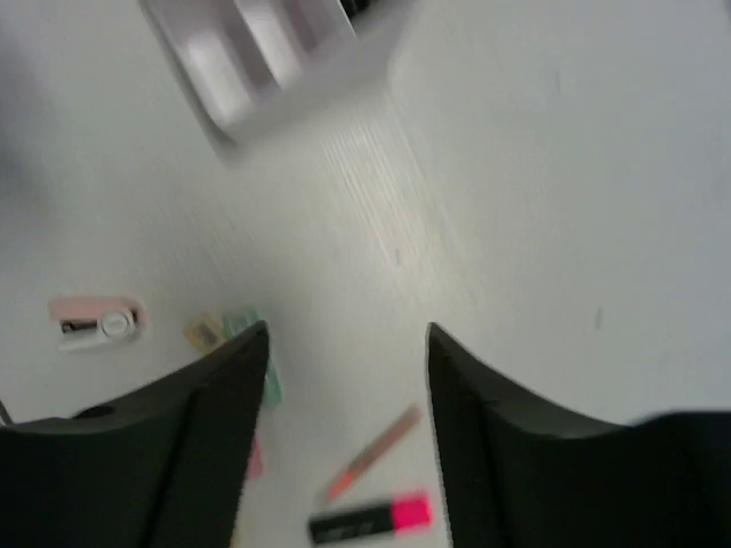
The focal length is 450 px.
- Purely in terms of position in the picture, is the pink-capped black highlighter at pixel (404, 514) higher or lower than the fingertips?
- Lower
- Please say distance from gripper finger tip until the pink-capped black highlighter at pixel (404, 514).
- Around 30.7 cm
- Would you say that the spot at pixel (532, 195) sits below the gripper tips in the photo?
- No
